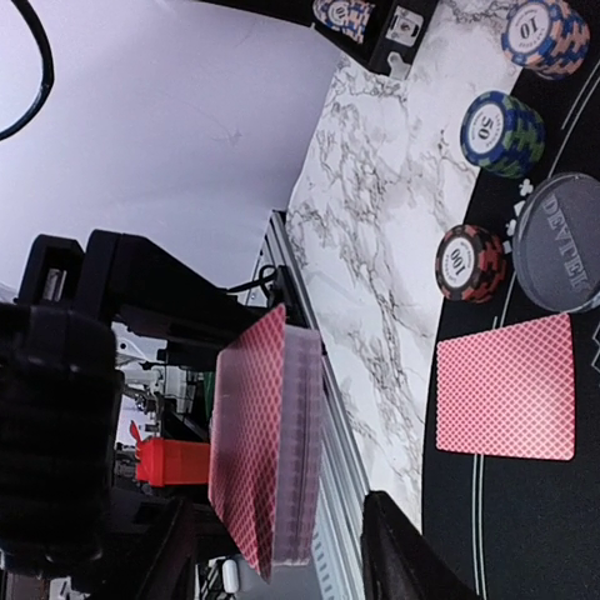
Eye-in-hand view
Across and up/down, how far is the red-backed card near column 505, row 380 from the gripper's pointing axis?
Right: 111 millimeters, then down: 30 millimeters
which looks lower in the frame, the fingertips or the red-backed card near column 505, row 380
The fingertips
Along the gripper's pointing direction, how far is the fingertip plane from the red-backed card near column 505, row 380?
88 millimeters
